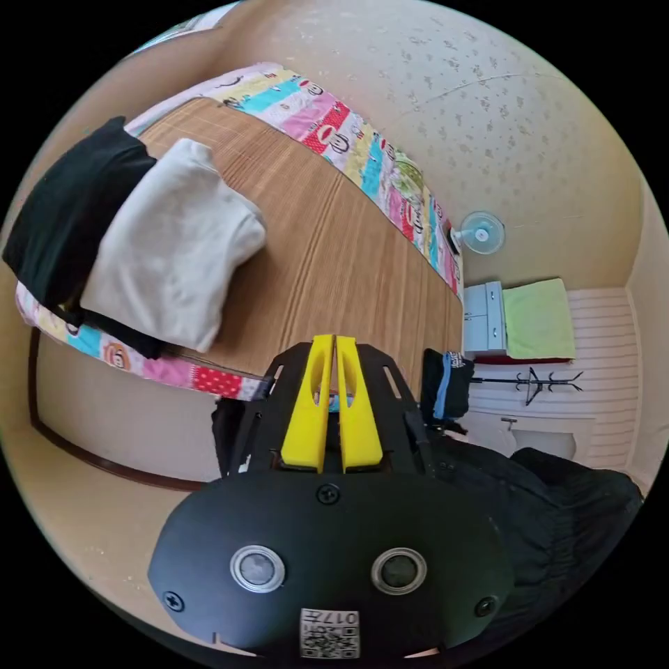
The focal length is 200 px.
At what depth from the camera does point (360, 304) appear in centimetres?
61.6

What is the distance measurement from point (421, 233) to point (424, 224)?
10.2 cm

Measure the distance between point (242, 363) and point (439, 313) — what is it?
39.38 inches

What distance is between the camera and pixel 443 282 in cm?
107.1

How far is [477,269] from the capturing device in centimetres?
169.5

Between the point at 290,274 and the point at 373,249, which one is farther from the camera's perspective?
the point at 373,249

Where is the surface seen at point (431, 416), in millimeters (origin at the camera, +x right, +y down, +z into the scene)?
(435, 341, 803)

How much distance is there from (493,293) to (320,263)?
7.049 ft

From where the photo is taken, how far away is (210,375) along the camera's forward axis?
14.29 inches

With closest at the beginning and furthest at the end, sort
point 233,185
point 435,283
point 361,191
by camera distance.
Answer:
1. point 233,185
2. point 361,191
3. point 435,283

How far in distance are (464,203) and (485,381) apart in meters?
1.919

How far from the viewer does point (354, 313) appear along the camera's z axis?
60.0cm

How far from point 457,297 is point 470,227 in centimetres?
53.4

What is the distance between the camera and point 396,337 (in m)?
0.738

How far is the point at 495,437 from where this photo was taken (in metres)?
1.609

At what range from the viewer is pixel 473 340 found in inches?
71.95

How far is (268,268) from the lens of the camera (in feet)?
1.411

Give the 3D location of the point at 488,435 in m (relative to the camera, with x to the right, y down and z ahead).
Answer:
(1.715, 1.053, 1.674)

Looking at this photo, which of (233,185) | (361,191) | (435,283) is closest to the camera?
(233,185)

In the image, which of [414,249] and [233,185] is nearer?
[233,185]

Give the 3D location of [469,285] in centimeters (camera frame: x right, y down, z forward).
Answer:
(157.2, -66.6, 196.8)

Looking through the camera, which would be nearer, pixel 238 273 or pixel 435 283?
pixel 238 273

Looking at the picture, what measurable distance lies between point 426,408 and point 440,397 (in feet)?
0.338
